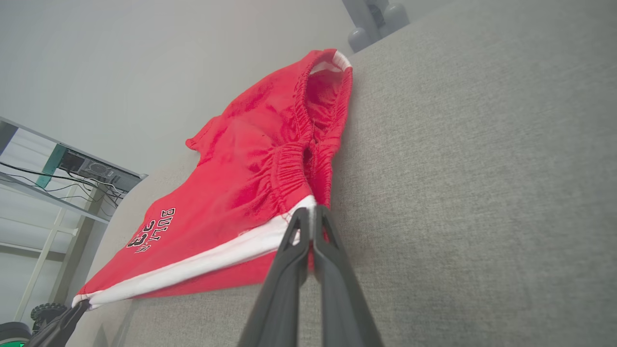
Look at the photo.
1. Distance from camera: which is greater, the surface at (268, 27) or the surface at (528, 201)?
surface at (268, 27)
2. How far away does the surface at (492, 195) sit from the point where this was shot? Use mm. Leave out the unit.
128
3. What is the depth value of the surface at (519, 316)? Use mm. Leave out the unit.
100
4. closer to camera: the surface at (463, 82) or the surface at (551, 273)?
surface at (551, 273)
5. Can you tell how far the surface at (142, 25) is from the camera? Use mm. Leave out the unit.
456
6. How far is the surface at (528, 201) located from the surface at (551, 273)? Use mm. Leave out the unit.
35
